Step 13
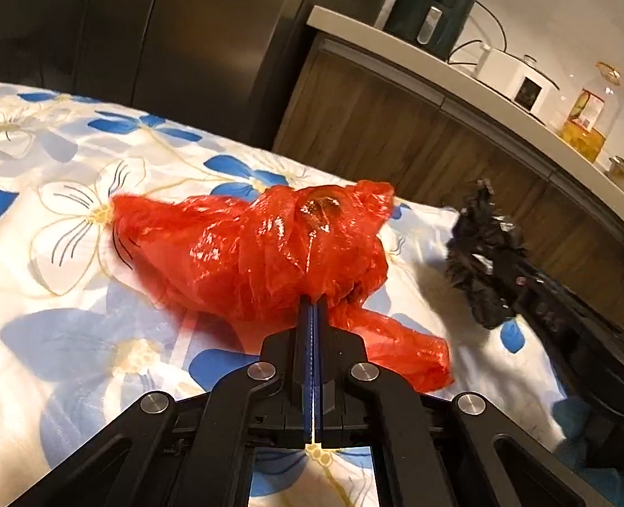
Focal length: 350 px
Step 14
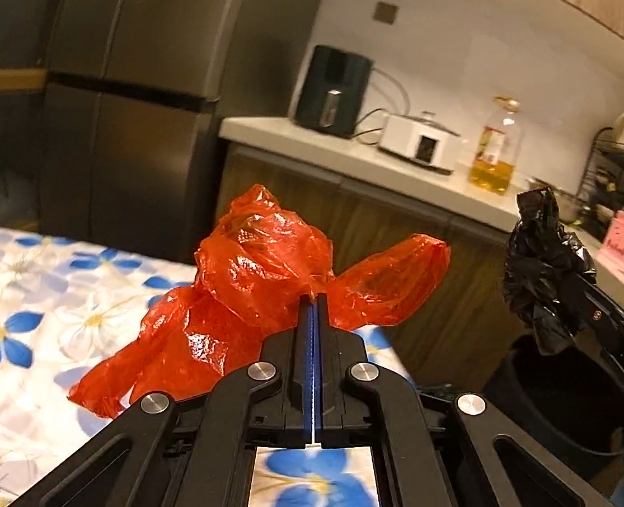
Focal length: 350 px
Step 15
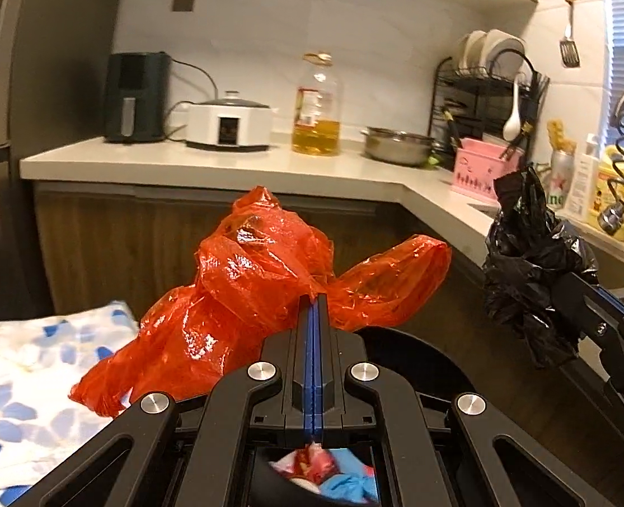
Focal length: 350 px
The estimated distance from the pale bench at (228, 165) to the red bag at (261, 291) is 67.1 cm.
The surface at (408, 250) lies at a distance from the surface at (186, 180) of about 67.0 cm.
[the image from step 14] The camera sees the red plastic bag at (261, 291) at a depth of 13.0 cm.
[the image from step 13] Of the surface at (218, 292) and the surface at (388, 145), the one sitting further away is the surface at (388, 145).
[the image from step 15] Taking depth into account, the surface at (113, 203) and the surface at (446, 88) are 127.2 cm apart.
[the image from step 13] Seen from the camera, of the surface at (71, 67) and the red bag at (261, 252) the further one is the surface at (71, 67).
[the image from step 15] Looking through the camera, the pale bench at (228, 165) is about 74.3 cm away.
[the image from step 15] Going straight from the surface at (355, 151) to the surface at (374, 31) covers 50.1 cm.
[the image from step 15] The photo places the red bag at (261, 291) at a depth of 13.0 cm.
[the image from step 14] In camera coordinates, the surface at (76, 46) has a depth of 70.9 cm.
